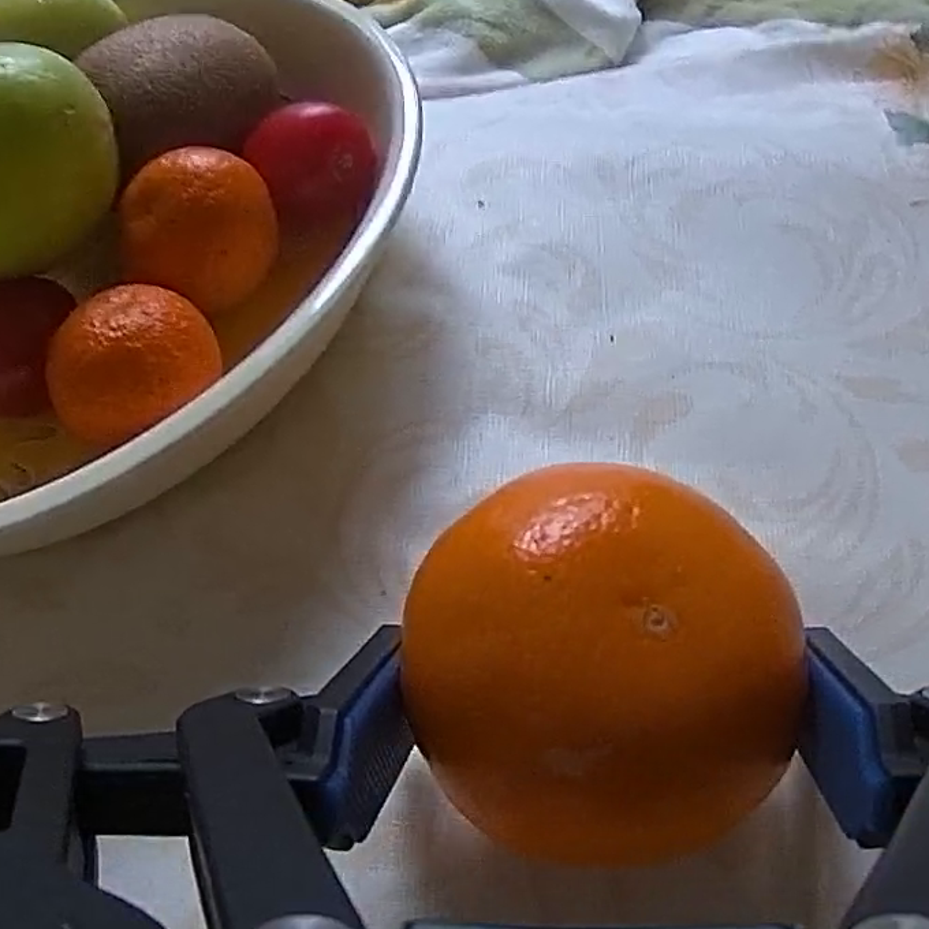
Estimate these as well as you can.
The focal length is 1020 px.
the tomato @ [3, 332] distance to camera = 188 mm
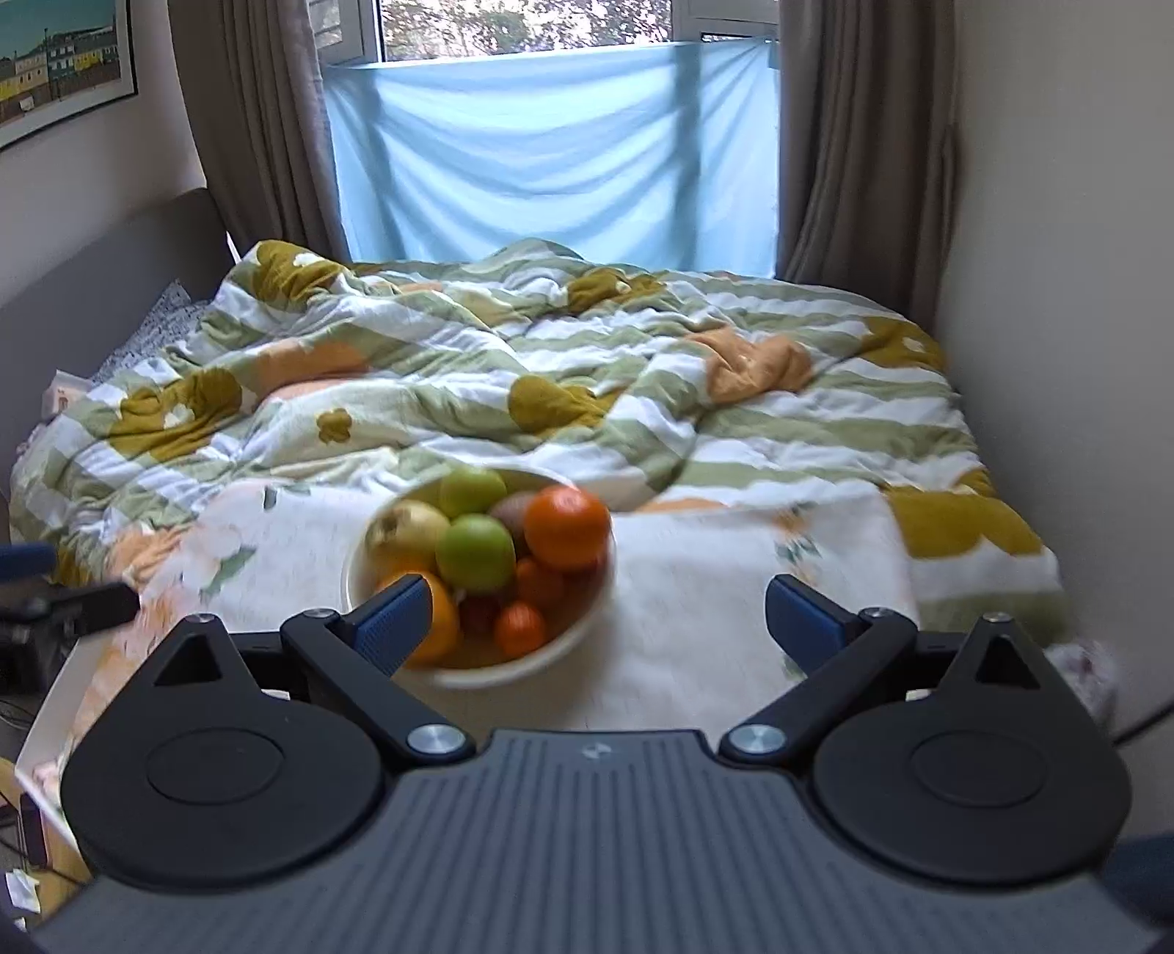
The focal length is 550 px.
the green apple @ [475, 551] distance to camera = 334 mm
